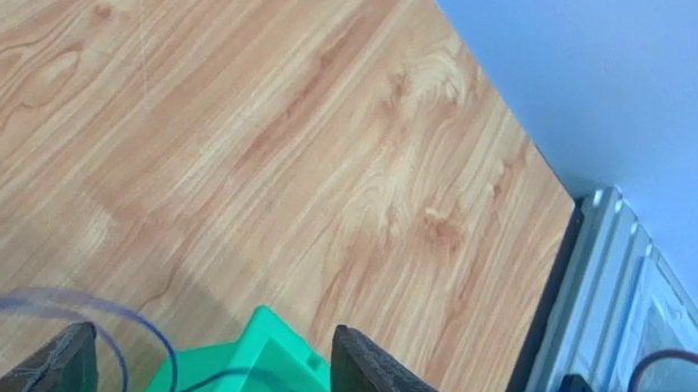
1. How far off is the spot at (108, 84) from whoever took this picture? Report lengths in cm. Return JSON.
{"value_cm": 36.1}
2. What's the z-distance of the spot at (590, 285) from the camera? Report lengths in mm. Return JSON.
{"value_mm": 655}
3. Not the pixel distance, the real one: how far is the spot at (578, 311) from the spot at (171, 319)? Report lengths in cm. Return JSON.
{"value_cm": 39.2}
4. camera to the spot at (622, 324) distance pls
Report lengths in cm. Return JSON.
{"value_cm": 67.0}
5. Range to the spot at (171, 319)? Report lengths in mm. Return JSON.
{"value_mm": 351}
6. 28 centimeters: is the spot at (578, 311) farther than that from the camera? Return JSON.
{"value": true}
